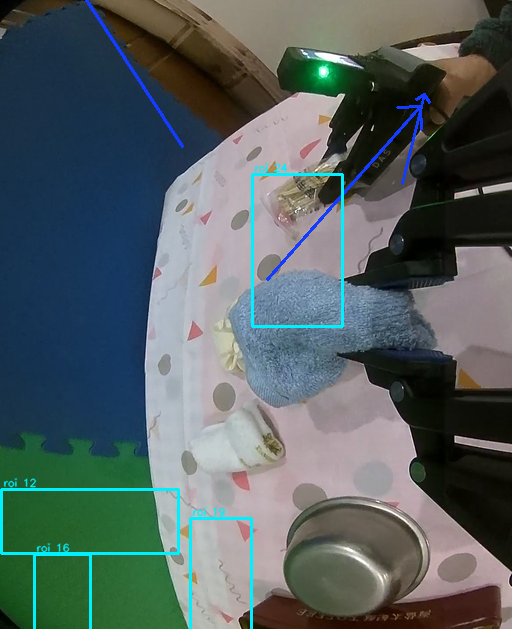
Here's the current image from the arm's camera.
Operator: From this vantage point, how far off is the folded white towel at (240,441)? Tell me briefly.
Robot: Close to 204 millimeters.
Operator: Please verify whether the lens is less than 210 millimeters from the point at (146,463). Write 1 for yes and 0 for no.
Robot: 0
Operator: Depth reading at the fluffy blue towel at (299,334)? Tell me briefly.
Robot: Around 116 millimeters.
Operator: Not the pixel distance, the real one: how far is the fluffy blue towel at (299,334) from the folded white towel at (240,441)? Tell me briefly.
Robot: ~134 millimeters
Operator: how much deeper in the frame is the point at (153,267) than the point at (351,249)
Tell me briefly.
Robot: Close to 245 millimeters.
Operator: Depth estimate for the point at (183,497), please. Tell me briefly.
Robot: Close to 277 millimeters.
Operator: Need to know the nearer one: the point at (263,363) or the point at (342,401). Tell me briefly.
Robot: Going with the point at (263,363).
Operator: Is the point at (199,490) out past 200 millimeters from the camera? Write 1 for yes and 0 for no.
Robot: 1
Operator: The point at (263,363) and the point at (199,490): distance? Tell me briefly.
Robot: Approximately 234 millimeters.
